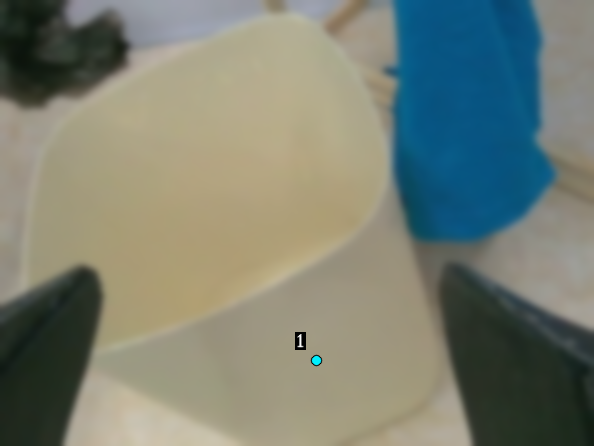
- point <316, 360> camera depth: 0.315 m
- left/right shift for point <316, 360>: Right: 0.022 m
